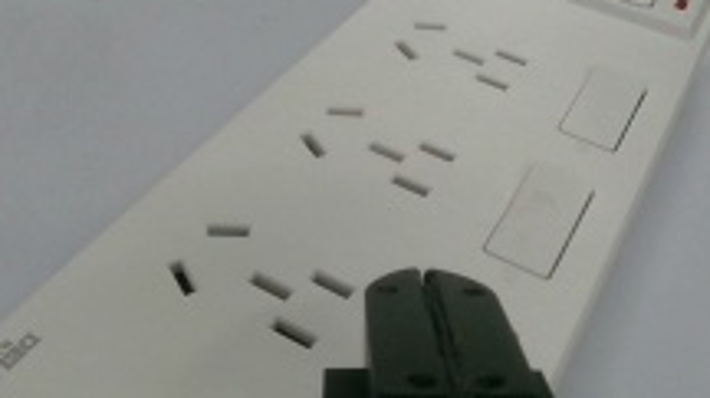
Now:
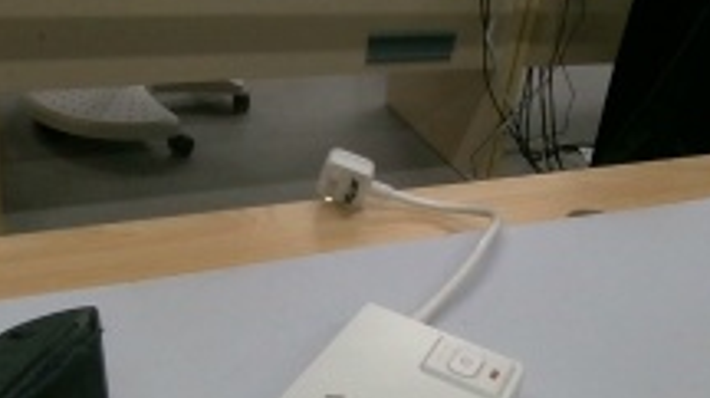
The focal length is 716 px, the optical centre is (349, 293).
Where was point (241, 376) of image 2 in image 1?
[275, 27]
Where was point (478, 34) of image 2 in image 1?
out of view
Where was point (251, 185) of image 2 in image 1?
out of view
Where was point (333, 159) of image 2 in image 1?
out of view
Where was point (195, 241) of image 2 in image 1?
out of view
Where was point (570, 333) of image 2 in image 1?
out of view
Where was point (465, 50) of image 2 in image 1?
out of view
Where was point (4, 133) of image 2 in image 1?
out of view
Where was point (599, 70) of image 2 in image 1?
out of view
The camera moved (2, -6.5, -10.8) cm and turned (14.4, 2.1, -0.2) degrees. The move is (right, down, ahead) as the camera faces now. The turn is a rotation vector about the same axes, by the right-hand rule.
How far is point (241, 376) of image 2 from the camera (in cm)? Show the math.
Match in image 1: (275, 27)
Lens distortion: small
With the camera's turn undone = (275, 27) rotated by (-14.4, -2.1, 0.2) degrees = (254, 217)
Shift in y = 217 − 376 = -159 px
Pixels from centre = 217 − 293 = -76 px
Depth = (focal length × move down − pixels from centre × move ahead) / shift = (716 × (-6.5) − (-76) × (-10.8)) / (-159) = (-4654 − 820.8) / (-159) = -5474.8 / (-159) = 34.4 cm
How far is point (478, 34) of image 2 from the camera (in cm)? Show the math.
Match in image 1: out of view, so can't triangulate
Estimated depth ≈ 155.3 cm
